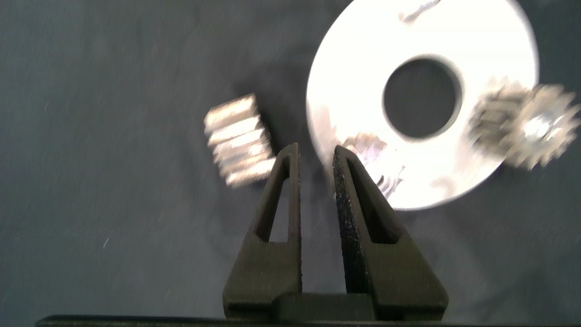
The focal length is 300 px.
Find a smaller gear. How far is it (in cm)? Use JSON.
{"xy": [238, 140], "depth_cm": 16.4}
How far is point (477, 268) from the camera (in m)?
0.217
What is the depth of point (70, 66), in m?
0.167
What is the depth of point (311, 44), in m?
0.171
